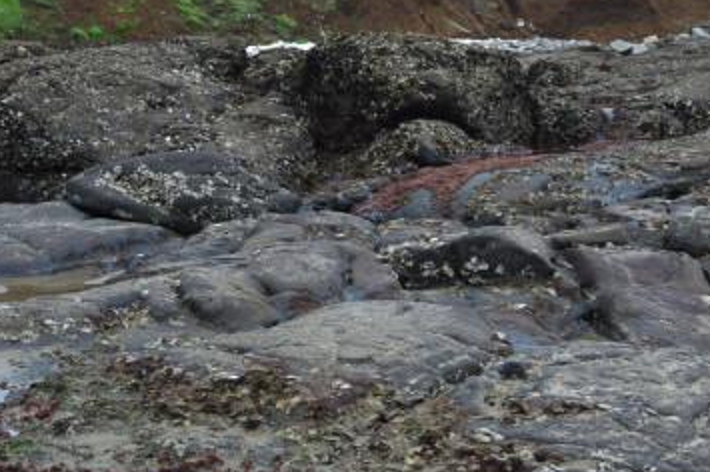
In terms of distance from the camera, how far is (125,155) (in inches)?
685

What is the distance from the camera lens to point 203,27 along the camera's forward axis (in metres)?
54.6

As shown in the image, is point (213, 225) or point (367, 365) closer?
point (367, 365)

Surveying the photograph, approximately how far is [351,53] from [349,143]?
1.63 meters

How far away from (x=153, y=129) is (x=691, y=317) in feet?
34.5

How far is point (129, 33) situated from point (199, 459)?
48.2 m

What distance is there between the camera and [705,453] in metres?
6.40

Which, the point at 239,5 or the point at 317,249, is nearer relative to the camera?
the point at 317,249

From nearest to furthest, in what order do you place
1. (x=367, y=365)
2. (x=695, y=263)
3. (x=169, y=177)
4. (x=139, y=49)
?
(x=367, y=365) → (x=695, y=263) → (x=169, y=177) → (x=139, y=49)

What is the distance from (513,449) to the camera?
6585 mm

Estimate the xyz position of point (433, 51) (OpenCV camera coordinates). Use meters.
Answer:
(1.35, -3.26, 19.93)

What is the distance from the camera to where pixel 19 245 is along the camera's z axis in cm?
1347

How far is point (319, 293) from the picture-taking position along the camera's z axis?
10.7 meters

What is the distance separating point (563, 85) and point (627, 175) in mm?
9073

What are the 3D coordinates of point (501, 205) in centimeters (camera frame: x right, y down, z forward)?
(184, -40, 1462)

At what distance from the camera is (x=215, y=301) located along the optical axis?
394 inches

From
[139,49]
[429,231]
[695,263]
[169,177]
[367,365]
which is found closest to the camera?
[367,365]

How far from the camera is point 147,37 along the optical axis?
52429mm

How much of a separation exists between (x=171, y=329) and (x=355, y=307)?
162cm

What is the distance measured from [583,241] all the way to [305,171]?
23.9ft

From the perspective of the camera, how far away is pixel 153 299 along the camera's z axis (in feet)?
33.5

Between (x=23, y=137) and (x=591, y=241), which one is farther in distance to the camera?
(x=23, y=137)

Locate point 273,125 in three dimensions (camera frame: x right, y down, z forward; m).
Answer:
(-1.41, -1.91, 19.22)
